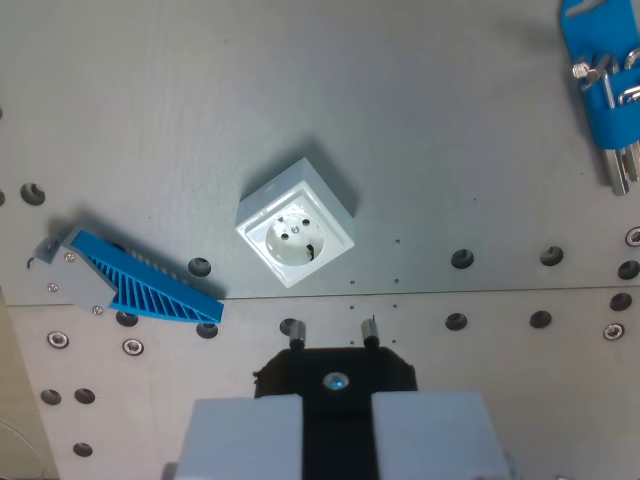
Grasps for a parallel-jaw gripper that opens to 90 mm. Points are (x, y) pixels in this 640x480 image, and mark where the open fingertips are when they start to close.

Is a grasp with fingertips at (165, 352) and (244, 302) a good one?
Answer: No

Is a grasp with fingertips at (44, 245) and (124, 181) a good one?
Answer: No

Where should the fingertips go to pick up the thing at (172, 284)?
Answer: [[121, 318], [165, 242]]

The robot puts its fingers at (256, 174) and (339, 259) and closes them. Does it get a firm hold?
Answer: Yes

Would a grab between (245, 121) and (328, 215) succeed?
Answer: No

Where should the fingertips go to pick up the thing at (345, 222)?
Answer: [[246, 249], [345, 186]]

